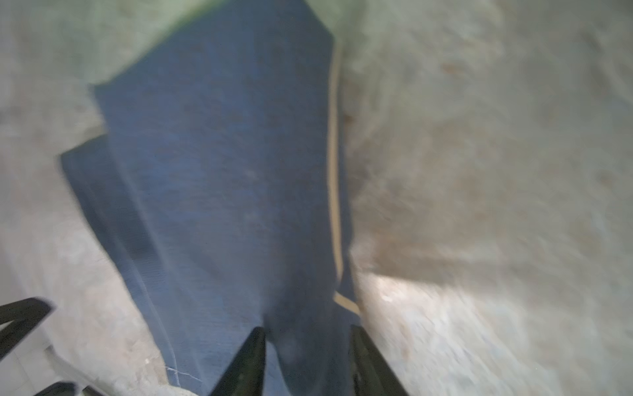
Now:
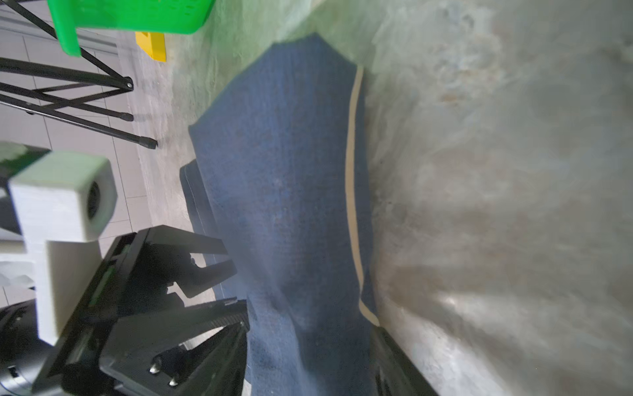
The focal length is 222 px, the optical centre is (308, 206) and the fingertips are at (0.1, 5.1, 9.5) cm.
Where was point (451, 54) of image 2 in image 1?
[454, 23]
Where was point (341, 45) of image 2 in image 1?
[319, 8]
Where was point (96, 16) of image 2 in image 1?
out of view
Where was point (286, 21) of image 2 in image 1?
out of view
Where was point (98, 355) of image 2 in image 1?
out of view
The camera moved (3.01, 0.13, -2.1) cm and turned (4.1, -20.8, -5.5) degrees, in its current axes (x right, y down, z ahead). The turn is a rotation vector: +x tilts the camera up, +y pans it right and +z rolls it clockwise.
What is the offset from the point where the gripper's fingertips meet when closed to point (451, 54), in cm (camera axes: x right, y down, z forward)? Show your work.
In image 1: (454, 23)
Lens distortion: small
Corrected for the turn = (454, 23) rotated by (-4.1, 20.8, 5.5) degrees = (623, 3)
Parallax in x = 623 - 451 = 172 px
Pixels from centre = 623 - 308 = 315 px
Depth = (focal length · move right - pixels from centre · move ahead) / parallax = (222 · 3.01 - 315 · (-2.1)) / 172 = (668.22 - (-661.5)) / 172 = 1329.72 / 172 = 7.7 cm
Right of the camera ≈ 5.0 cm
Down from the camera ≈ -4.9 cm
Offset = (right, down, depth) - fingertips = (5.0, -4.9, 7.7) - (0.1, 5.1, 9.5) = (4.9, -10.0, -1.8) cm
Between the fingers? no
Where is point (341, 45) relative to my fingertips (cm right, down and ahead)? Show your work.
In image 1: (319, 8)
Lens distortion: small
Corrected for the turn = (319, 8) rotated by (-4.1, 20.8, 5.5) degrees = (422, 23)
Parallax in x = 422 - 341 = 81 px
Pixels from centre = 422 - 308 = 114 px
Depth = (focal length · move right - pixels from centre · move ahead) / parallax = (222 · 3.01 - 114 · (-2.1)) / 81 = (668.22 - (-239.4)) / 81 = 907.62 / 81 = 11.2 cm
Right of the camera ≈ 1.7 cm
Down from the camera ≈ -7.6 cm
Offset = (right, down, depth) - fingertips = (1.7, -7.6, 11.2) - (0.1, 5.1, 9.5) = (1.6, -12.7, 1.7) cm
Between the fingers? no
